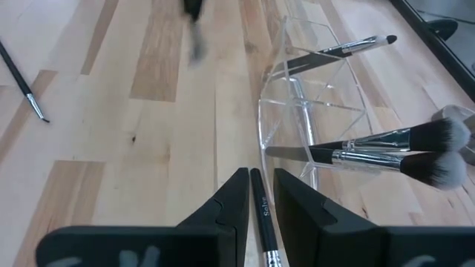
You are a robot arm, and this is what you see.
If this photo were printed across a two-page spread, which page would the silver ferrule at [349, 159] be on, left or right? -> Right.
Pushing the silver ferrule at [349, 159] in a straight line until it touches the brush at [441, 136]: which way does the silver ferrule at [349, 159] travel in the camera's view, left or right? -> Right.
Suppose you stand behind the camera facing the same way. Which shoulder, left or right, is the brush at [441, 136] closer to? -> Right.
